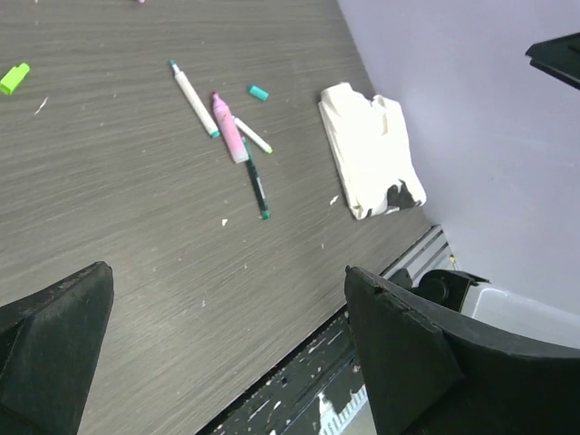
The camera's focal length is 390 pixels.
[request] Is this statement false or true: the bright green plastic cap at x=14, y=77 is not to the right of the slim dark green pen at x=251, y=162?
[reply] True.
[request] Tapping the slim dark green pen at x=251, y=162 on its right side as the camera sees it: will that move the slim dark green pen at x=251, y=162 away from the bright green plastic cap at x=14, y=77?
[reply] No.
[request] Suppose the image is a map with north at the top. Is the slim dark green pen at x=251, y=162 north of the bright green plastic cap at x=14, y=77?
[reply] No.
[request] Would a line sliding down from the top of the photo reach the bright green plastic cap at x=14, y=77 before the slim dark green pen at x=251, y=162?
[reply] Yes.
